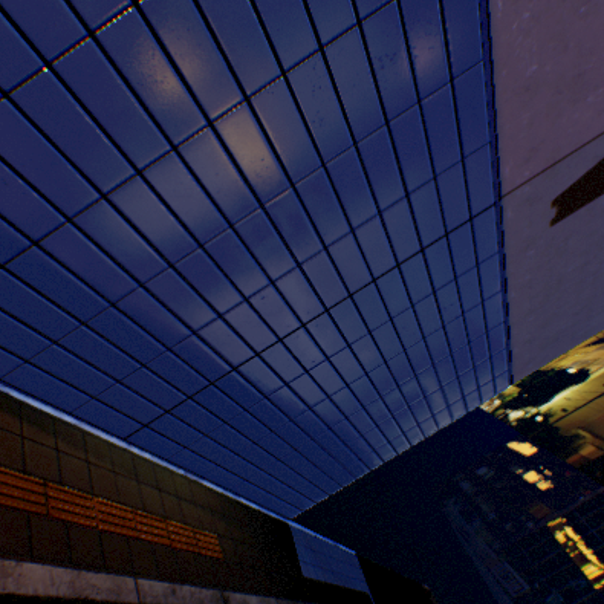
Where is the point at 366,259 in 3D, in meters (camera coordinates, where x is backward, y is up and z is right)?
(-4.68, 0.37, 0.61)

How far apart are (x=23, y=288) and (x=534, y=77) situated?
419 centimetres

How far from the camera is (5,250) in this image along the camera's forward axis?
3.33m

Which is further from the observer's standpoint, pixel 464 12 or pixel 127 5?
pixel 464 12

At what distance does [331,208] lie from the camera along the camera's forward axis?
4141 mm

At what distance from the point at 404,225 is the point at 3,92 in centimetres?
309

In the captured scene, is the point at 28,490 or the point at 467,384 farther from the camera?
the point at 467,384

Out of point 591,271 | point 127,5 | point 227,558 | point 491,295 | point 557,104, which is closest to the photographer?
point 127,5

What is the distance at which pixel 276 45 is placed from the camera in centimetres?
320

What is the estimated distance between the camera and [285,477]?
7.04m

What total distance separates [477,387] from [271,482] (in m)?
3.56

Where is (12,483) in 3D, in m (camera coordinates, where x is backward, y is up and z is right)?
(-3.39, -1.30, -2.03)

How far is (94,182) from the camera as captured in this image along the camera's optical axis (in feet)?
10.8

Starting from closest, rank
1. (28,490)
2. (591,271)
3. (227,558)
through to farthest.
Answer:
(28,490)
(227,558)
(591,271)

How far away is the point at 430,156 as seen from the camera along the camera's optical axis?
4197 mm

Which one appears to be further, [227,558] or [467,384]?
[467,384]

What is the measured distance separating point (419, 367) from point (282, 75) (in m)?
4.22

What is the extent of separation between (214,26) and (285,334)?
8.80 ft

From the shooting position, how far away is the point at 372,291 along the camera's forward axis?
502 centimetres

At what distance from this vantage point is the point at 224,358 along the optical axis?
4809 millimetres

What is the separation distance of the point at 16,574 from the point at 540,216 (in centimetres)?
561

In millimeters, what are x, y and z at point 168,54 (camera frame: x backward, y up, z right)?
(-3006, 1353, -735)

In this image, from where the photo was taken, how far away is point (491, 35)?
3.74 metres
